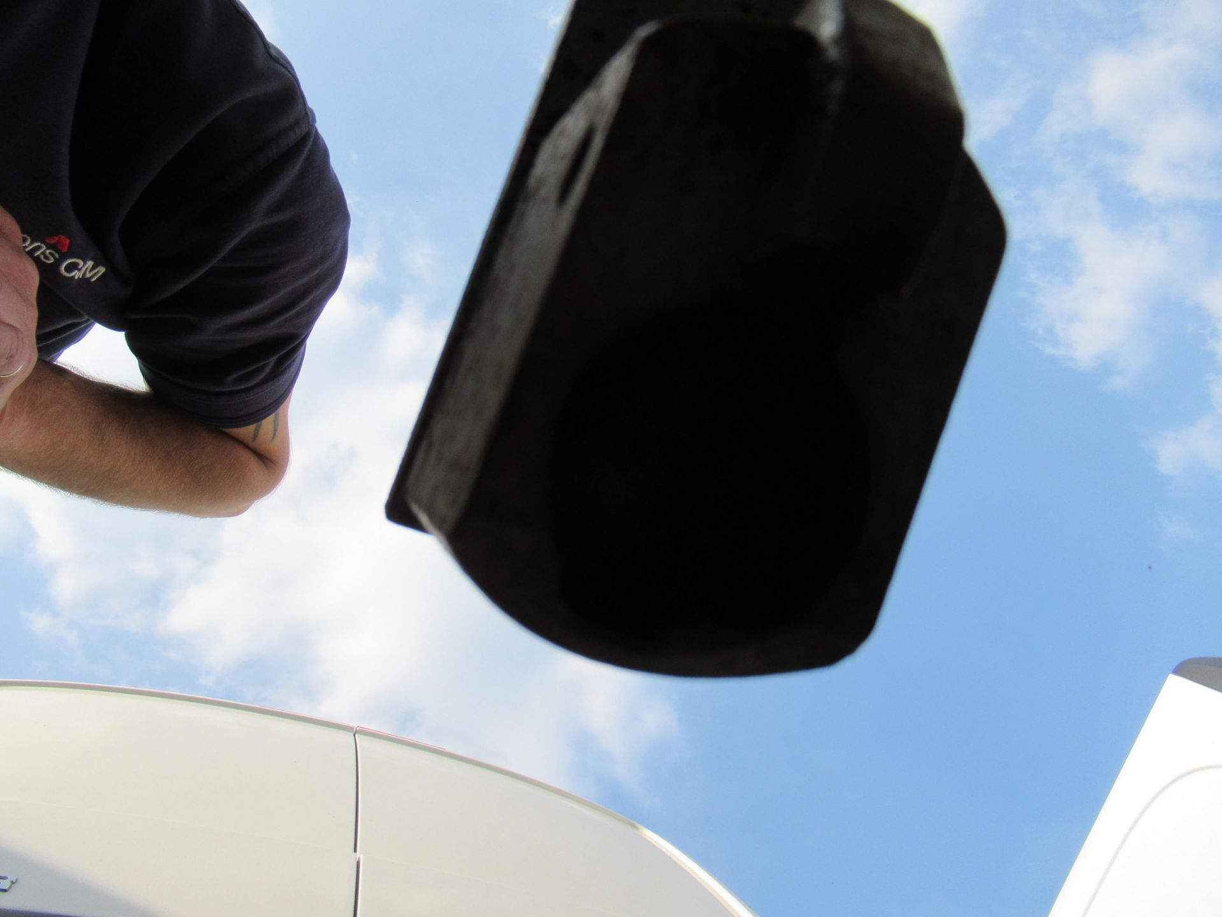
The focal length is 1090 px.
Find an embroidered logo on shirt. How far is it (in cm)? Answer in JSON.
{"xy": [58, 257], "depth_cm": 65.5}
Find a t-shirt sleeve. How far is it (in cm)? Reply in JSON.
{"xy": [241, 285], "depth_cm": 73.9}
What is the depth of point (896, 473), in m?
0.364
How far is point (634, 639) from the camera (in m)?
0.355
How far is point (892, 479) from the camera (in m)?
0.364
